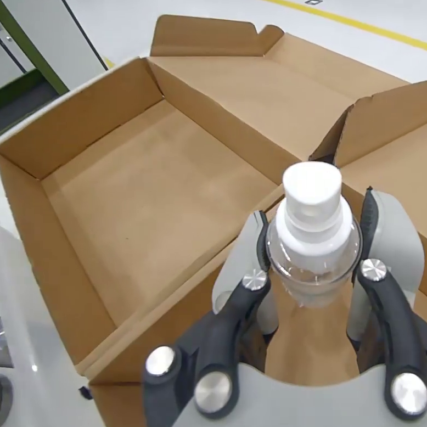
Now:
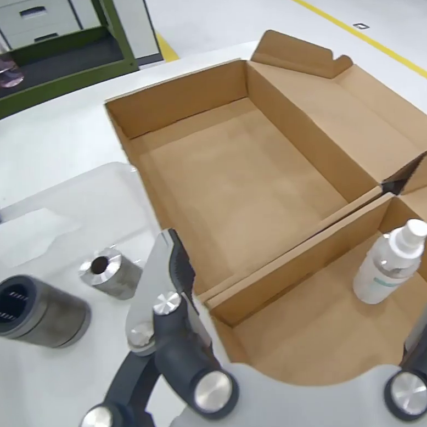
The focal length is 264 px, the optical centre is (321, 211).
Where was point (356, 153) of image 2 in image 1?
[275, 131]
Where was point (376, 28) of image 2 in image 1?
[330, 0]
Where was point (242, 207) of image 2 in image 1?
[163, 229]
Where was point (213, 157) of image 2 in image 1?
[128, 178]
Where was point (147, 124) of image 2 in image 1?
[53, 158]
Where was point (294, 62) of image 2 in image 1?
[208, 46]
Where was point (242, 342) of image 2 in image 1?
hidden
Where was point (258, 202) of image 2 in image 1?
[181, 219]
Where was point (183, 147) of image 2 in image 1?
[95, 174]
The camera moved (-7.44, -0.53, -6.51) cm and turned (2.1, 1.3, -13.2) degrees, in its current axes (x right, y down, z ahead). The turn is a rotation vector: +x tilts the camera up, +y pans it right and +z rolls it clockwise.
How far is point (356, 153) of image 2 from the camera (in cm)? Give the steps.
Same point in image 1: (275, 131)
Lens distortion: small
With the camera's turn undone = (275, 131) rotated by (-2.1, -1.3, 13.2) degrees = (288, 132)
Disparity in x = 288 - 356 = -68 px
Pixels from centre = 288 - 321 = -33 px
Depth = (focal length × move right - pixels from centre × move ahead) / disparity = (264 × (-7.44) - (-33) × (-6.51)) / (-68) = (-1964.16 - 214.83) / (-68) = -2178.99 / (-68) = 32.0 cm
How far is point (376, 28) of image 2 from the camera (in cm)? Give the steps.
Same point in image 1: (330, 0)
Lens distortion: too large to triangulate
Estimated depth ≈ 225.0 cm
